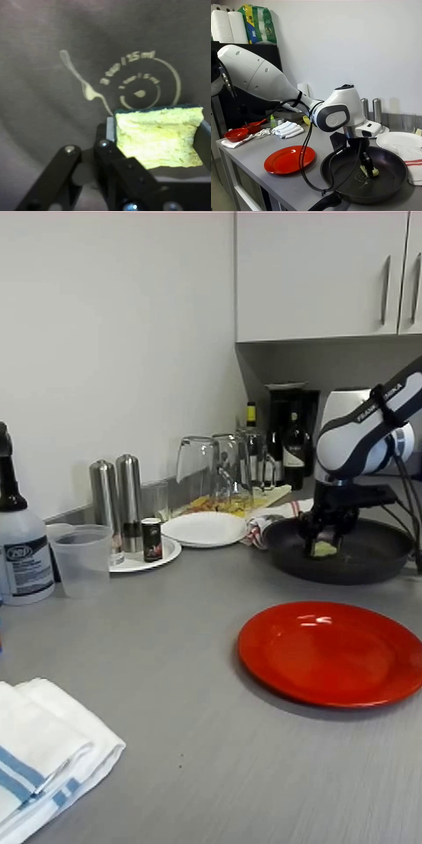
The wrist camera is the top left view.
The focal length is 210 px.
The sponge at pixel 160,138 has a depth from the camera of 15.5 centimeters.
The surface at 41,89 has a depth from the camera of 16.3 centimeters.
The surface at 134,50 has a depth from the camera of 14.5 centimeters.
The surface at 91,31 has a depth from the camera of 14.0 centimeters.
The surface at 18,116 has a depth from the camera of 17.8 centimeters.
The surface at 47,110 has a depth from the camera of 17.2 centimeters.
